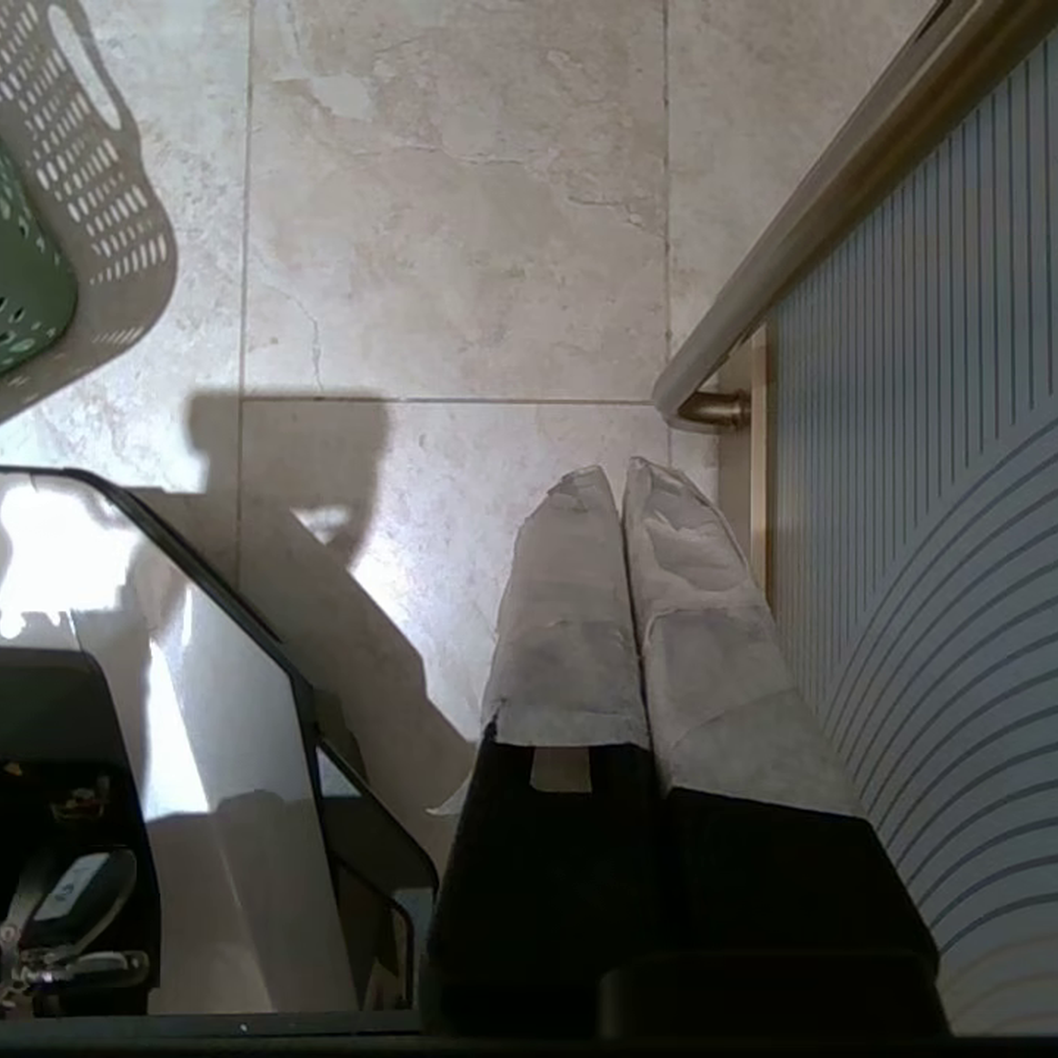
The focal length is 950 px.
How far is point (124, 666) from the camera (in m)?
0.47
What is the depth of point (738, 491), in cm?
68.3
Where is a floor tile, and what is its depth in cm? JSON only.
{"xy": [460, 119], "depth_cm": 74.0}
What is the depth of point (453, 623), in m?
0.72
